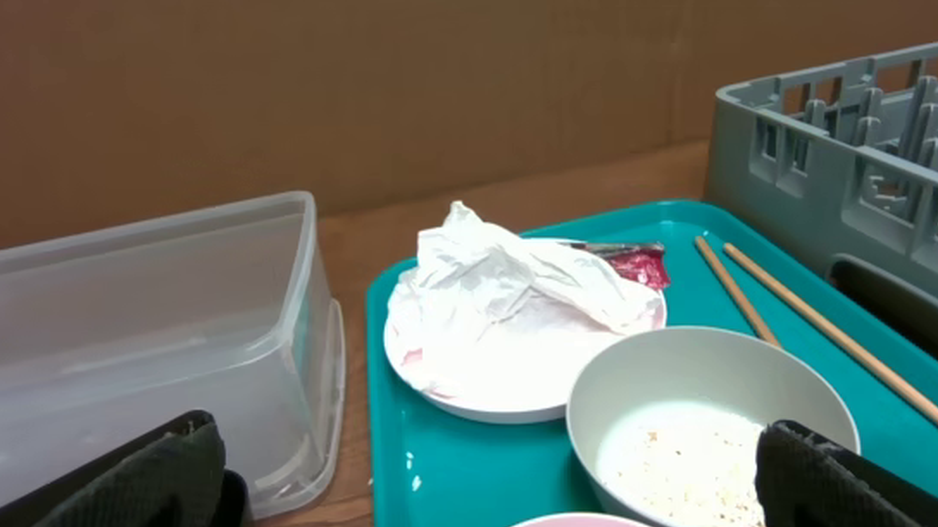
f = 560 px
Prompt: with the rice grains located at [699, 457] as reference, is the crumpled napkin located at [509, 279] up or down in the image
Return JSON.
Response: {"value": "up"}

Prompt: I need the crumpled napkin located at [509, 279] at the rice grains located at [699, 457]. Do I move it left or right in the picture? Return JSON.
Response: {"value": "right"}

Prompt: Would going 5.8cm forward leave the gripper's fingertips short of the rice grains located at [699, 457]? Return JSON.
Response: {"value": true}

